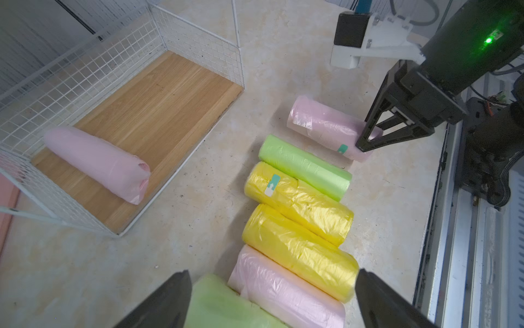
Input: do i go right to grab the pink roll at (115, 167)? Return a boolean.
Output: false
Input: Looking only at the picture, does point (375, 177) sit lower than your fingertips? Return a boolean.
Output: False.
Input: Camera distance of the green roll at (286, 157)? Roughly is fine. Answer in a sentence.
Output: The camera's distance to the green roll at (286, 157) comes out to 25 cm.
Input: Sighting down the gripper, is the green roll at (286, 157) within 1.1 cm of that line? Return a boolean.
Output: false
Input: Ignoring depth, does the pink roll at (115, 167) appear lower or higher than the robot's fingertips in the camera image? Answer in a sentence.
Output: The pink roll at (115, 167) is higher in the camera image.
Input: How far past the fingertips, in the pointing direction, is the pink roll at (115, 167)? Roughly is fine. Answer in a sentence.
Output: Moving straight along its axis, the tool tip reaches the level of the pink roll at (115, 167) after 14 cm.
